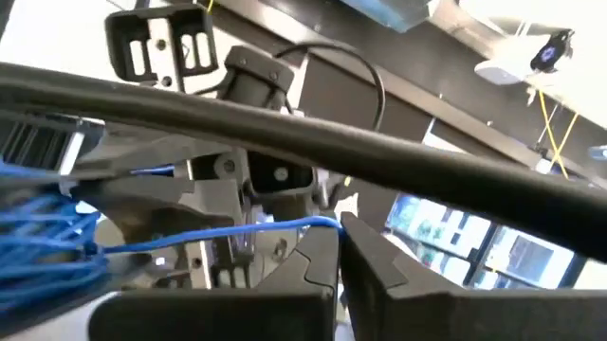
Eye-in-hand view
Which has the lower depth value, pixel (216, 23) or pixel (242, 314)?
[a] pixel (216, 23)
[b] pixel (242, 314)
b
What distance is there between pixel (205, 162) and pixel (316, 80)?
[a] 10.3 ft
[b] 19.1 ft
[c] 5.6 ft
a
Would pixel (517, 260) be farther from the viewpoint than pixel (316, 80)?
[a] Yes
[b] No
a
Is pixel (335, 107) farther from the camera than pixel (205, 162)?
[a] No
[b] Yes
b
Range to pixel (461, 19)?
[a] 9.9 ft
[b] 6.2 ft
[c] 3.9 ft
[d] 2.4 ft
a
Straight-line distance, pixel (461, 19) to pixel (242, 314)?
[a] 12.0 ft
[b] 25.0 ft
a
